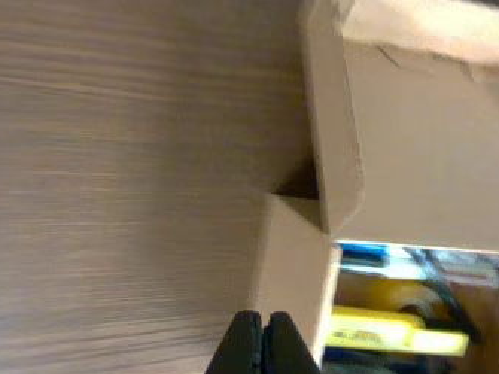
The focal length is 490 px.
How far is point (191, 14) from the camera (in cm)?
28.6
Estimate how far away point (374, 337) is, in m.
0.319
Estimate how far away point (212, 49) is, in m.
0.292
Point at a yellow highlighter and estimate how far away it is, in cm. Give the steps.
Location: (365, 330)
Endpoints: (396, 351), (399, 314)
Size in the image = sqrt((399 - 396)**2 + (351 - 314)**2) = 37 px
Real size ~ 2.5 cm
Depth = focal length * real size / size in the image = 490 * 2.5 / 37 = 33.1 cm
